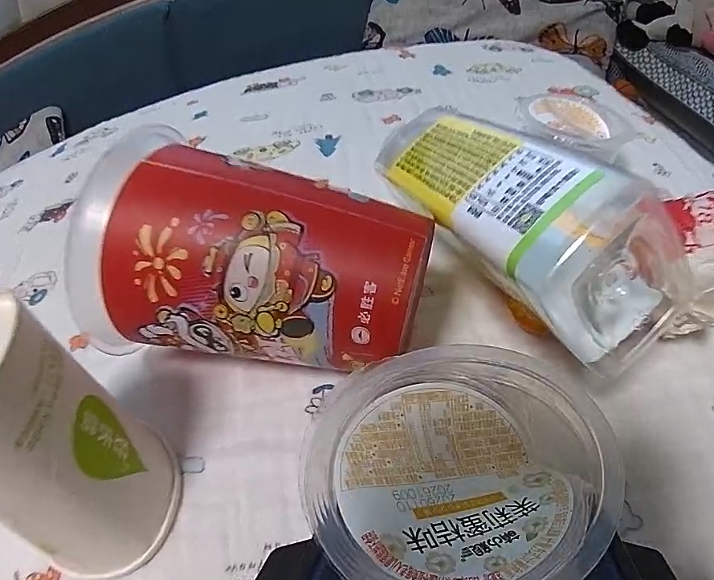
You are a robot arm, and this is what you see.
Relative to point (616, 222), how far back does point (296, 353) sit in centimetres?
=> Roughly 4.5 cm
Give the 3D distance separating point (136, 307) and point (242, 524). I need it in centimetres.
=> Roughly 7.9 cm
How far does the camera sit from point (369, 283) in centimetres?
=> Roughly 14.3 cm
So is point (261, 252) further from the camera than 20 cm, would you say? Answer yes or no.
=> No
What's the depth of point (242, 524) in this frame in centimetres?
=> Roughly 14.4 cm
